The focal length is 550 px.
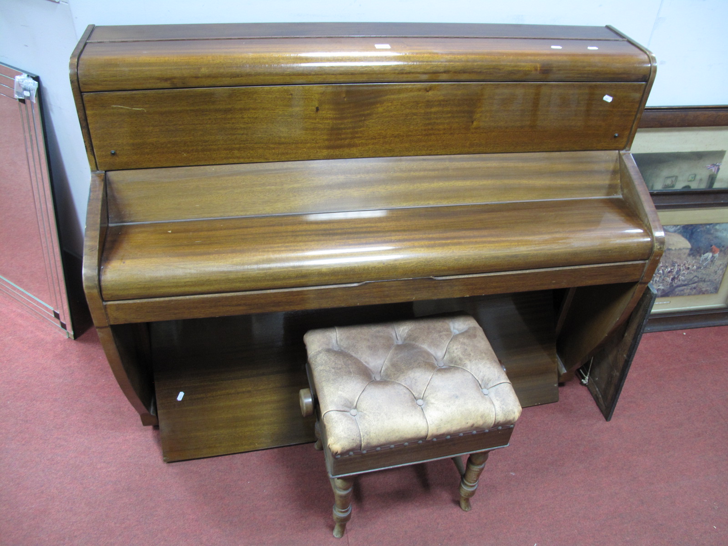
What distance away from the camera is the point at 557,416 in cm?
187

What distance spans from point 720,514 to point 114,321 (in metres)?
1.73

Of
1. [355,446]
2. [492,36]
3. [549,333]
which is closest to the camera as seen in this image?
[355,446]

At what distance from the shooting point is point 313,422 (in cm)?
174

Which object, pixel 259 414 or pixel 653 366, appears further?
pixel 653 366

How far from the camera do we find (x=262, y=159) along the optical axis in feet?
4.61

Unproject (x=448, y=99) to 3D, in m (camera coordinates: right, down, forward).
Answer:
(0.22, -0.44, 1.41)

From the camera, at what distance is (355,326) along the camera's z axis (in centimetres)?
148

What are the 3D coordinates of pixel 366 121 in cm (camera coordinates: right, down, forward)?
(1, -38, 140)

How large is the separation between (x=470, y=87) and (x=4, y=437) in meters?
1.71

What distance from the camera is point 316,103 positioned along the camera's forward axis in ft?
4.43

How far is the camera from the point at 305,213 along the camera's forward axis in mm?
1405

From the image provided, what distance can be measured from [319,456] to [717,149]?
70.0 inches

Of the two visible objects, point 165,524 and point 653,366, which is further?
point 653,366

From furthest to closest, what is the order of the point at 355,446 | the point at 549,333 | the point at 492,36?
the point at 549,333
the point at 492,36
the point at 355,446

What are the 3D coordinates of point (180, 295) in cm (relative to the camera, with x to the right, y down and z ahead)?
(-42, 5, 126)

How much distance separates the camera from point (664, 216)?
81.0 inches

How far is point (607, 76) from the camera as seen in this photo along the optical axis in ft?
4.76

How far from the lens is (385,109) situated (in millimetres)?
1395

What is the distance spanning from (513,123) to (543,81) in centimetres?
12

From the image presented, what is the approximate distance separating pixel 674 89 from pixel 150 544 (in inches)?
86.0

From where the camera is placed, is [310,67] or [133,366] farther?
[133,366]

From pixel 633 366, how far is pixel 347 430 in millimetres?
1353
